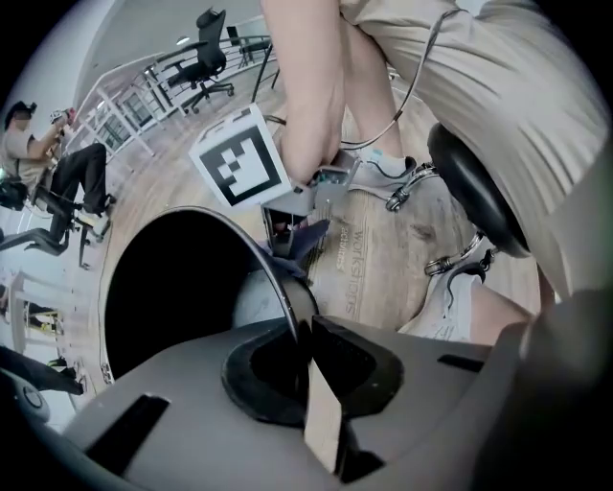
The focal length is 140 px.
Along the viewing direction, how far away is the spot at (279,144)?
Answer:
That's 5.3 inches.
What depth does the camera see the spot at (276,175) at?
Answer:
Its depth is about 4.4 inches.
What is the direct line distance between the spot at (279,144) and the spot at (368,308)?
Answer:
Around 12.8 inches, point to point.
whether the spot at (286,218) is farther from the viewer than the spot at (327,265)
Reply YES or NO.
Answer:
NO
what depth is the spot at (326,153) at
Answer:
5.7 inches or so.
